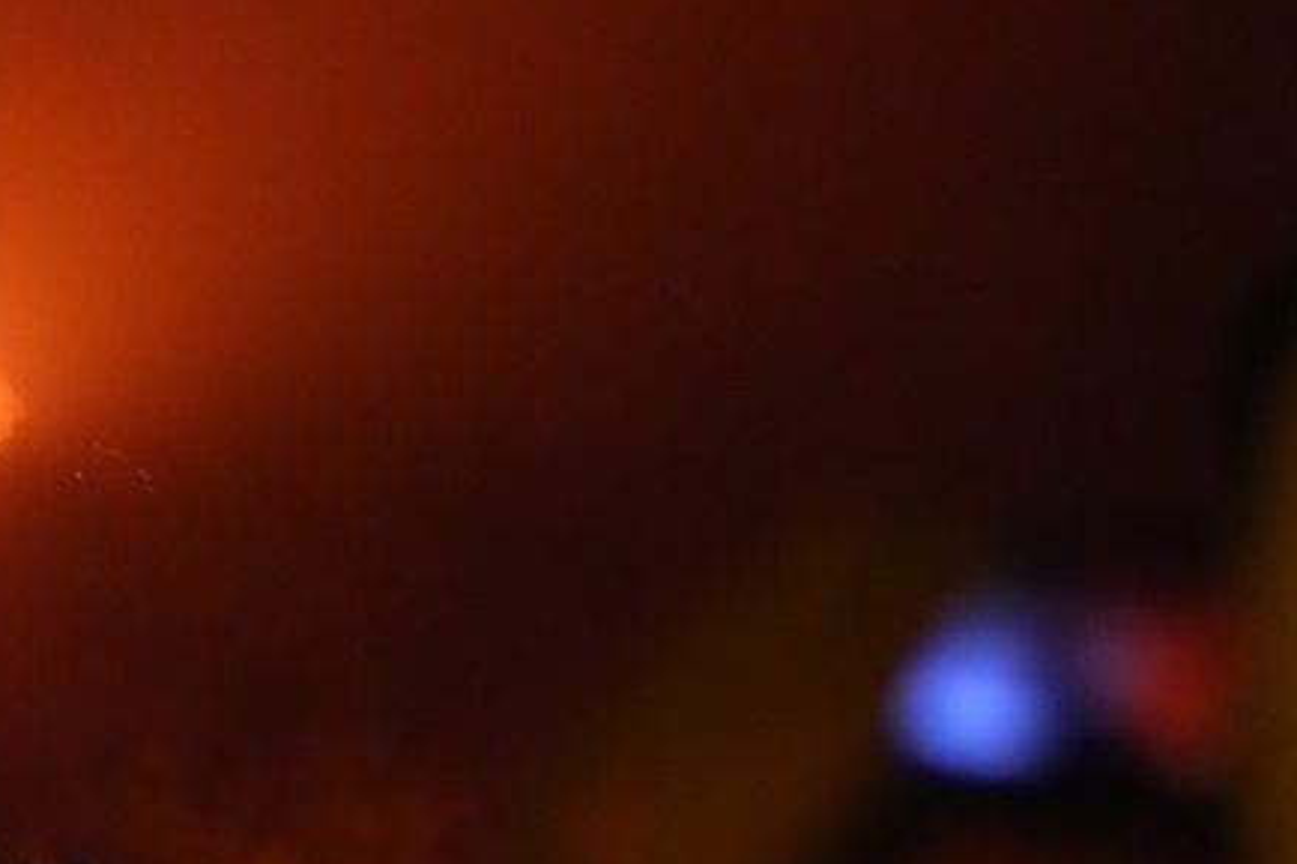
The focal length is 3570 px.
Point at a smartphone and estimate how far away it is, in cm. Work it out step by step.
Location: (1065, 695)
Edges: (889, 704), (1232, 686)
Span in pixels = √((1232 − 889)² + (704 − 686)²) = 343 px
Physical span ≈ 10.5 cm
Distance = focal length × physical span ÷ span in pixels = 3570 × 10.5 ÷ 343 = 109.3 cm
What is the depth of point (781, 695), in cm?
98.2
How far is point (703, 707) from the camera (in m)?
0.996
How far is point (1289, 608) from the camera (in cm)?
83.7
